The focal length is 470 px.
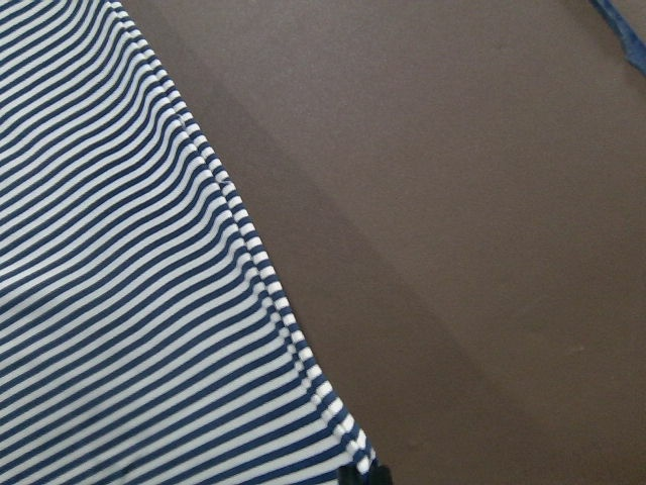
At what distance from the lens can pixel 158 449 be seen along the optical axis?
0.592 feet

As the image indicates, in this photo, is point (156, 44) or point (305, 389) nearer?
point (305, 389)

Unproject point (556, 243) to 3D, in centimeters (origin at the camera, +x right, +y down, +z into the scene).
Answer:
(9.4, 0.1, 18.8)

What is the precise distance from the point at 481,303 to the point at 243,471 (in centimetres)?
11.2

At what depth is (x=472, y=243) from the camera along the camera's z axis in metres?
0.192

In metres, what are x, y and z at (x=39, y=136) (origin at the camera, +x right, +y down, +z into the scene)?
(-0.132, -0.048, 0.215)

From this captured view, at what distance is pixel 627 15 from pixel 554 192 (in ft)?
0.273

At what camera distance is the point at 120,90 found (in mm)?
210

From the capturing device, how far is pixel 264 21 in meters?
0.214

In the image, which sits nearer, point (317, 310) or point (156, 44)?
point (317, 310)

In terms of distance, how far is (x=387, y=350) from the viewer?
0.190 meters

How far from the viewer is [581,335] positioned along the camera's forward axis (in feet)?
0.600

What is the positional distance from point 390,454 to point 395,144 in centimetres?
12.7

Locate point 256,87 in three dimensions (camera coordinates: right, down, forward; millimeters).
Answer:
(-30, -69, 211)

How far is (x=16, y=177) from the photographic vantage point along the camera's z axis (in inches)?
8.42

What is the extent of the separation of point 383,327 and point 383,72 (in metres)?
0.111

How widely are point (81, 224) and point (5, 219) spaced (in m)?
0.037

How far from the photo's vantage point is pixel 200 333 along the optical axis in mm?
188

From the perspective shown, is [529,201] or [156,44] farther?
[156,44]

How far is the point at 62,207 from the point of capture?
0.688 feet

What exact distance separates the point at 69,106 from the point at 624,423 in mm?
270
